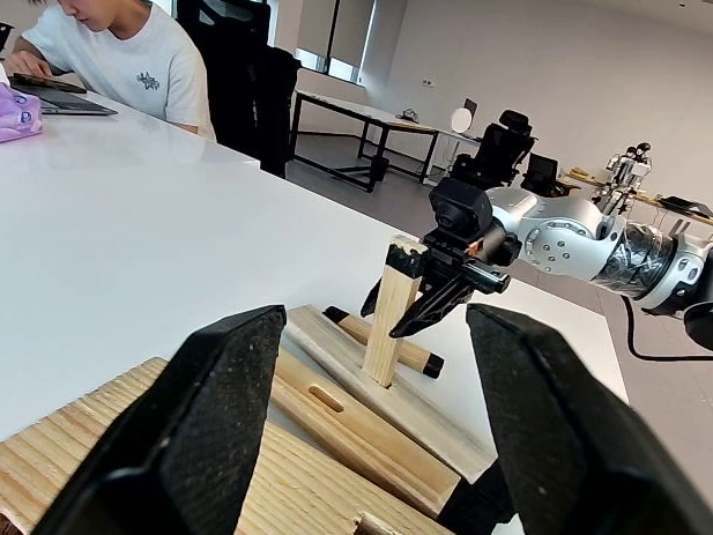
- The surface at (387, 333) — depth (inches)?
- 10.9 in
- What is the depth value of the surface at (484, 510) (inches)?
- 8.5 in
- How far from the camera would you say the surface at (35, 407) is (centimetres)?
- 21.5 cm
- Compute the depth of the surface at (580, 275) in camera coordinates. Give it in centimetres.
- 30.2 cm
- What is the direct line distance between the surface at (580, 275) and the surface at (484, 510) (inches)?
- 8.1 in
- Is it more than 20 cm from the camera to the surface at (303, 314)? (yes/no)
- yes
